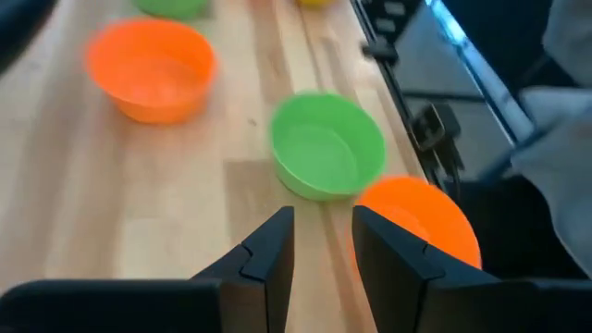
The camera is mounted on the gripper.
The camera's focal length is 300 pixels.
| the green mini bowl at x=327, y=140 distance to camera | 0.348m. |
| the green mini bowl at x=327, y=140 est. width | 0.115m. |
